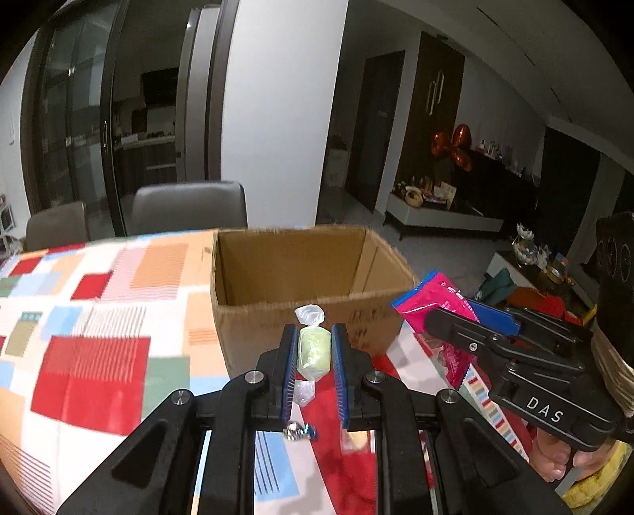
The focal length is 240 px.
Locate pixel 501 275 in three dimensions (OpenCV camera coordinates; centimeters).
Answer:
(48.0, 1.5, 48.9)

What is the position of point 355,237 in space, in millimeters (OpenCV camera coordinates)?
(65, -49, 374)

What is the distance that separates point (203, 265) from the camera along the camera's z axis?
0.485 metres

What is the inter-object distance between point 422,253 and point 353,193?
157.2 cm

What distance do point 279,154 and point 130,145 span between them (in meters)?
2.490

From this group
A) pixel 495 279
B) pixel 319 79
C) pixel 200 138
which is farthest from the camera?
pixel 200 138

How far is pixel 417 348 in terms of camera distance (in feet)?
1.234

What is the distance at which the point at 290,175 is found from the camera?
52.66 inches

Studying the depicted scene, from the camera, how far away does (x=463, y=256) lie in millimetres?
2329

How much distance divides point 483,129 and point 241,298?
341.5 centimetres

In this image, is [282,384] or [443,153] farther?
[443,153]

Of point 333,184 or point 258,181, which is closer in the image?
point 258,181

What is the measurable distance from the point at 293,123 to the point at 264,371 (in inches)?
53.29

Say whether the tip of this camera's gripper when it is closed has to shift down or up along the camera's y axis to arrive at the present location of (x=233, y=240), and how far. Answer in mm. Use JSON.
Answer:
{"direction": "up", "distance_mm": 74}

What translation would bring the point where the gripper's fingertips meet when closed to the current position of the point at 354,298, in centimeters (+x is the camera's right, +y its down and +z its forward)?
(4.0, -0.6, 10.6)

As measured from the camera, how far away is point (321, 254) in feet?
1.228

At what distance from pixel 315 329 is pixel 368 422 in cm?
6.3

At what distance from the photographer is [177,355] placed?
30.5cm

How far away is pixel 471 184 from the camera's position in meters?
2.489

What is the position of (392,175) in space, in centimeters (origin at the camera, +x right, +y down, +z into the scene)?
(85.3, -102.4, 241.9)

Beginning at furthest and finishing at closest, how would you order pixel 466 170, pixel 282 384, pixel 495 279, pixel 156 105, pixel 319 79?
1. pixel 156 105
2. pixel 466 170
3. pixel 319 79
4. pixel 495 279
5. pixel 282 384

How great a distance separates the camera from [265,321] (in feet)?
0.722

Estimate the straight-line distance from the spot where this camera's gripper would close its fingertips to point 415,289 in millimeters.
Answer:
78

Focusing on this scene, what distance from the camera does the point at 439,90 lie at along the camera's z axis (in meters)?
1.734

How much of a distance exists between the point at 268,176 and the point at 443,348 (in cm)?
134.4

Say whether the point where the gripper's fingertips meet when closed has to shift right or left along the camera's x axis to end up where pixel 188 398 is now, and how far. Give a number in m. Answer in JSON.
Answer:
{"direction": "left", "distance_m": 0.041}

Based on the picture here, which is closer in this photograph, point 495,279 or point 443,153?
point 495,279
